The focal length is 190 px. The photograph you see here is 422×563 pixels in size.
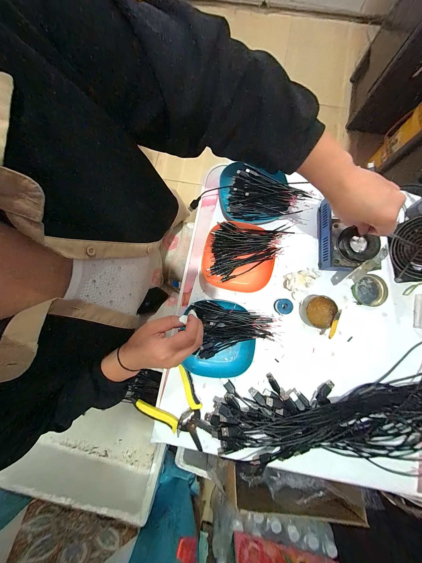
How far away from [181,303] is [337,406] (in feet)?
1.167

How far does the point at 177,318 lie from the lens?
28.4 cm

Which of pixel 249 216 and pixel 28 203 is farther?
pixel 249 216

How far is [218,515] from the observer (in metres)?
0.694

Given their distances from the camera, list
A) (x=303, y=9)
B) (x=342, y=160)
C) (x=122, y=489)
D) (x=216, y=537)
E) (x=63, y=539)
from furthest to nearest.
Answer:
(x=303, y=9) → (x=216, y=537) → (x=122, y=489) → (x=63, y=539) → (x=342, y=160)

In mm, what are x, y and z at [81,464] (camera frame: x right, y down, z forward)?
(-439, 616, 629)

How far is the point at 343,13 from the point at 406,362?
74.70 inches

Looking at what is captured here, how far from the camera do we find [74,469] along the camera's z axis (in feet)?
1.985

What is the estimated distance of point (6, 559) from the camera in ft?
1.307

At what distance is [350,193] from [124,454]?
998 mm

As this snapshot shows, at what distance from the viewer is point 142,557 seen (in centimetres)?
49.6

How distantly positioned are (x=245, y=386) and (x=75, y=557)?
1.836 feet

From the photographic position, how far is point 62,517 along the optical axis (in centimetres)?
48.8

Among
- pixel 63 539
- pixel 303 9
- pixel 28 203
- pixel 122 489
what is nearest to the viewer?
pixel 28 203

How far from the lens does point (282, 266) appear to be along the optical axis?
0.391m

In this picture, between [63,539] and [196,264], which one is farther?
[63,539]

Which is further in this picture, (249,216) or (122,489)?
(122,489)

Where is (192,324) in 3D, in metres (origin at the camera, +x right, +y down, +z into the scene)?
(-0.027, 0.061, 0.264)

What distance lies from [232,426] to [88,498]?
1.899 ft

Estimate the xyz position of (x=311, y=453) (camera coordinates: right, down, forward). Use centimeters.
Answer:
(19.5, 33.3, 36.1)

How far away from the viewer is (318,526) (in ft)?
1.969

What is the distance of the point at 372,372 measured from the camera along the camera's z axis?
1.204 feet

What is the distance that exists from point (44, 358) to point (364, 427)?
22.54 inches
